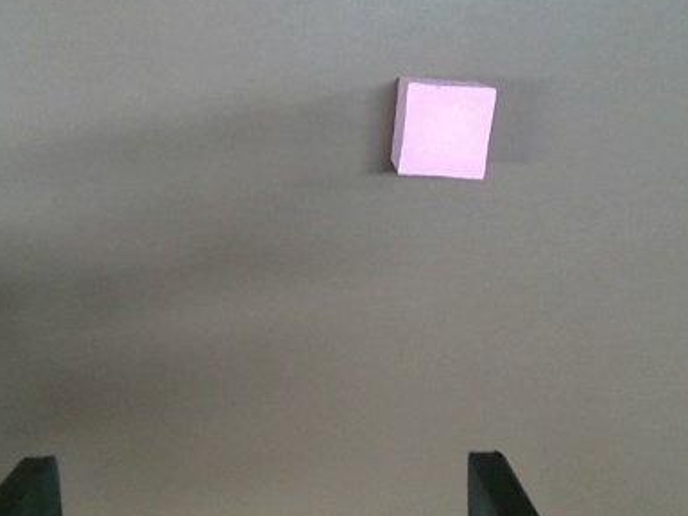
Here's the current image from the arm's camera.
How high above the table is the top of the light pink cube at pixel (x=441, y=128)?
0.060 metres
